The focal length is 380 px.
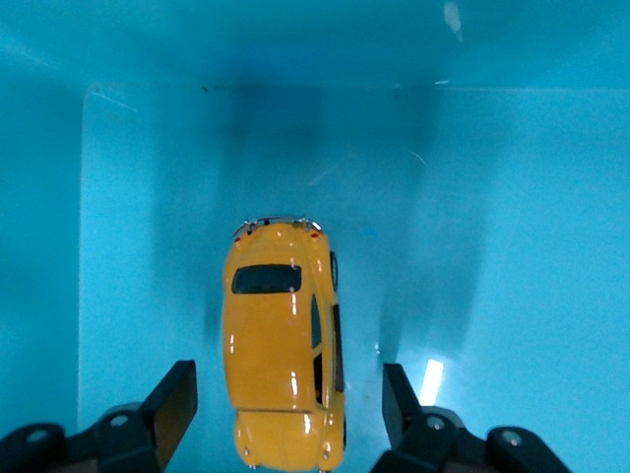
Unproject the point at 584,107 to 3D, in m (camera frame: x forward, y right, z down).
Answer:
(0.145, 0.103, -0.050)

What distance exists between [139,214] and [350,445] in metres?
0.149

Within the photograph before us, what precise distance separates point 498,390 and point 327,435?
76 mm

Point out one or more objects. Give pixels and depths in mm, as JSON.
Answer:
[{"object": "yellow beetle car", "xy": [282, 340], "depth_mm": 138}]

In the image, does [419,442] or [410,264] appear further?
[410,264]

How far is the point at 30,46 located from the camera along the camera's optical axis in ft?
0.475

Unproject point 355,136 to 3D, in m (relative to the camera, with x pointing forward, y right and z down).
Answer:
(0.162, 0.016, -0.043)

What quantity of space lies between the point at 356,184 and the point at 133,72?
4.25 inches

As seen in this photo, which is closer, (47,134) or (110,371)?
(47,134)

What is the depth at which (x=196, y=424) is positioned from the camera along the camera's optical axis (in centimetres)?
18.8

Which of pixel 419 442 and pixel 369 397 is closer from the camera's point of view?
pixel 419 442

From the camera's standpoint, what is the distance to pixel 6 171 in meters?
0.153

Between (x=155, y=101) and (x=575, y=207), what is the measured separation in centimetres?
18.8

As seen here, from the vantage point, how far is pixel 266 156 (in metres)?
0.171

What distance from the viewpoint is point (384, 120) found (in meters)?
0.159

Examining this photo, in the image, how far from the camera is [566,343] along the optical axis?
6.15 inches

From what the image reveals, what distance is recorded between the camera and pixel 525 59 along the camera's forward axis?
12.8 centimetres

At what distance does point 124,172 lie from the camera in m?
0.184
